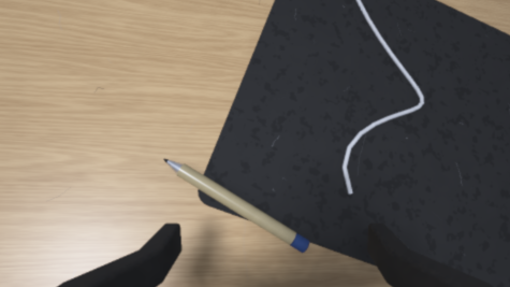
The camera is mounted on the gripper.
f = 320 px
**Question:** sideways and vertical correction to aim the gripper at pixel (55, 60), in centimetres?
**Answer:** Left by 16.9 cm, up by 10.3 cm.

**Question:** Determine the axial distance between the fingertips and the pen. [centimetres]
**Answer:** 5.9 cm.

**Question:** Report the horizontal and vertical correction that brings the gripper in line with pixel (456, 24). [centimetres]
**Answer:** Right by 20.1 cm, up by 15.3 cm.

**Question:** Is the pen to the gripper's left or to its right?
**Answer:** Left.

